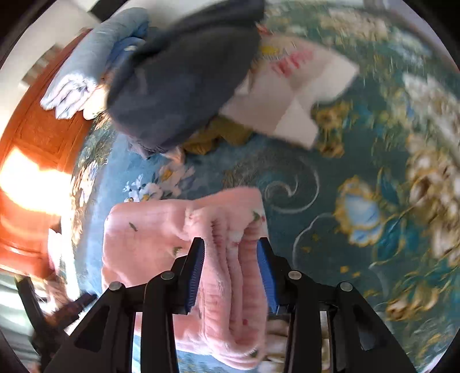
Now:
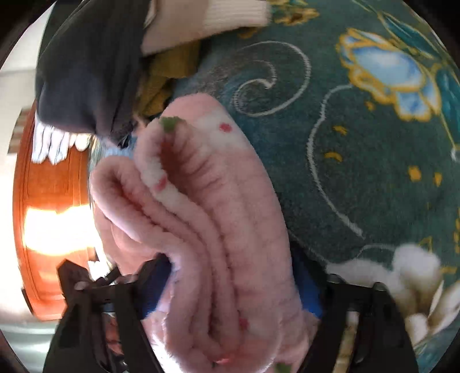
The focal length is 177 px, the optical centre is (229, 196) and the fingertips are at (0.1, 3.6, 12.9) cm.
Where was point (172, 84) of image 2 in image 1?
[219, 142]
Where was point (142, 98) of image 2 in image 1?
[193, 138]
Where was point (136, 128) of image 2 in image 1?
[170, 153]
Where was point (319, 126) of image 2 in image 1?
[306, 232]
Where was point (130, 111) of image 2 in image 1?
[177, 142]
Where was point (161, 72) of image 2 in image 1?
[219, 130]
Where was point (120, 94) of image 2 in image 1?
[184, 130]
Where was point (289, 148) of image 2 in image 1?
[286, 236]
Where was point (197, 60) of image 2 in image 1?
[249, 137]
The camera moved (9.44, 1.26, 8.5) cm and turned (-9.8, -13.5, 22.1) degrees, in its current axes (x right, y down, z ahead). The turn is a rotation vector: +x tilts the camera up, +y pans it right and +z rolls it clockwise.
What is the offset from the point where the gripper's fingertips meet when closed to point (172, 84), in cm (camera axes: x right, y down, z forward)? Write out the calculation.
In image 1: (219, 142)
Lens distortion: too large to triangulate
Depth ≈ 22.0 cm
Right of the camera ≈ -8.6 cm
Down from the camera ≈ -17.2 cm
Offset = (right, down, depth) − fingertips = (-8.6, -17.2, 22.0) − (0.1, 3.6, 12.9) = (-8.7, -20.8, 9.1) cm
Between the fingers? no
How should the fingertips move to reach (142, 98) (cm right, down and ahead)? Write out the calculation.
In image 1: (193, 138)
Lens distortion: too large to triangulate
Depth ≈ 19.2 cm
Right of the camera ≈ -11.8 cm
Down from the camera ≈ -13.4 cm
Offset = (right, down, depth) − fingertips = (-11.8, -13.4, 19.2) − (0.1, 3.6, 12.9) = (-11.9, -17.0, 6.3) cm
Between the fingers? no
